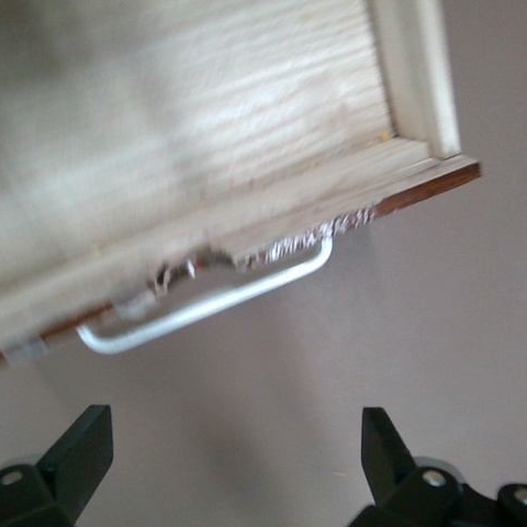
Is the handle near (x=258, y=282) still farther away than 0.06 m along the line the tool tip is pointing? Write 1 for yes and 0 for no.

1

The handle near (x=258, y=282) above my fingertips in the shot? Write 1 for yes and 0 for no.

1

